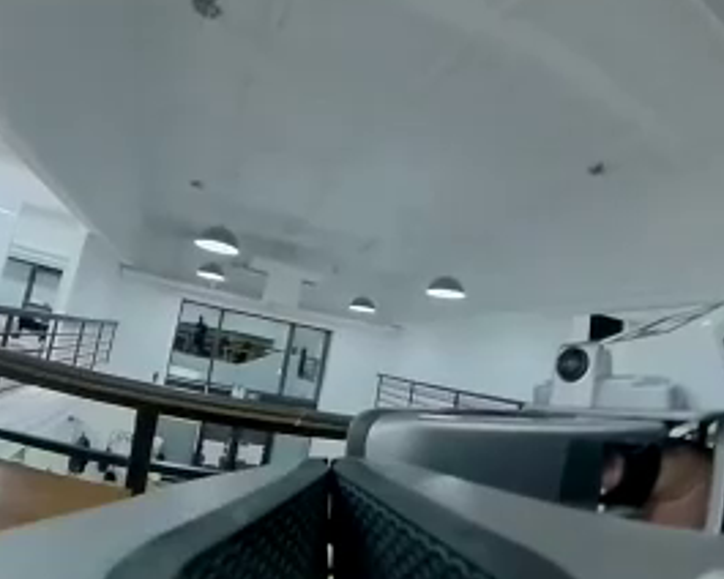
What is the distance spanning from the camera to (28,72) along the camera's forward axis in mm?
2060

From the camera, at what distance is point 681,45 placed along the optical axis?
7.392 feet

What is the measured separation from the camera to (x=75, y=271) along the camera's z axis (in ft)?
16.278

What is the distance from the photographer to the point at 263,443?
9.092 m

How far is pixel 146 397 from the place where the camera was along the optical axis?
113.3cm

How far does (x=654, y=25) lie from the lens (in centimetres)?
218.4

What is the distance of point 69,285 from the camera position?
4.898 m

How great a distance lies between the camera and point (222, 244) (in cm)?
466.0

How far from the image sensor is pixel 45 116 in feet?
8.264
